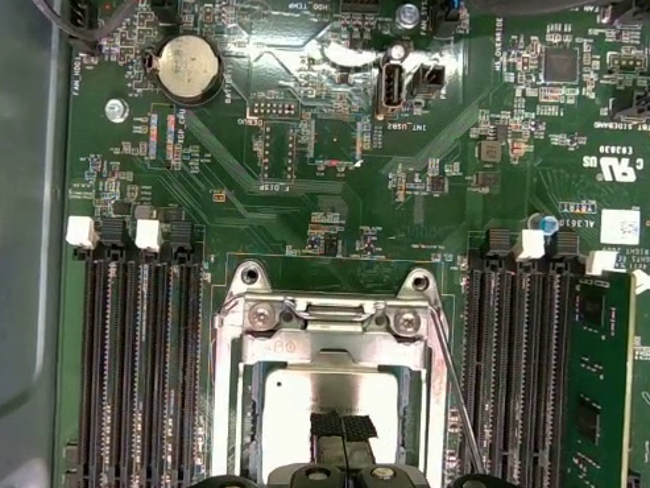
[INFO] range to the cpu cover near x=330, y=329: 16.6 cm
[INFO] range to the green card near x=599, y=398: 15.4 cm
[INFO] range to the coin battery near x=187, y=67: 16.3 cm
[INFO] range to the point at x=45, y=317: 16.3 cm
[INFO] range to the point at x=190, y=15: 16.9 cm
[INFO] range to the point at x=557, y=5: 16.6 cm
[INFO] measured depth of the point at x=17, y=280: 14.9 cm
